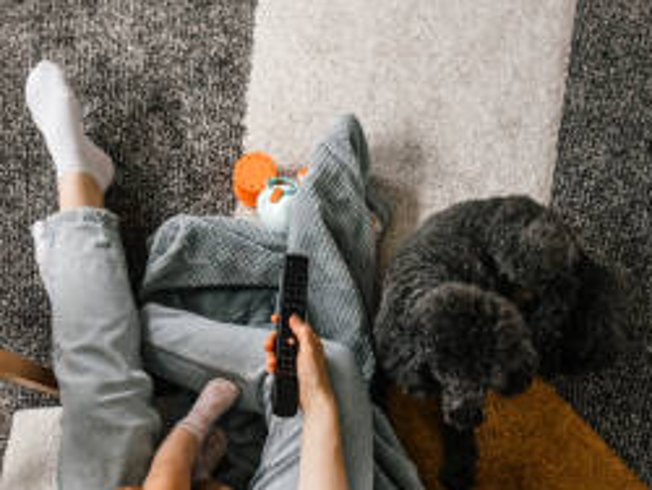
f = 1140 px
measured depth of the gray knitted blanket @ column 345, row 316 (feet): 4.5
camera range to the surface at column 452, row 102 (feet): 5.2
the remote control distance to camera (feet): 4.2
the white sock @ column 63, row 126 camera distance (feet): 4.8
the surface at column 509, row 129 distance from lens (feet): 5.2
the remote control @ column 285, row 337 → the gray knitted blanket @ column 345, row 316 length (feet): 0.4
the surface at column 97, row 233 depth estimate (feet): 4.5
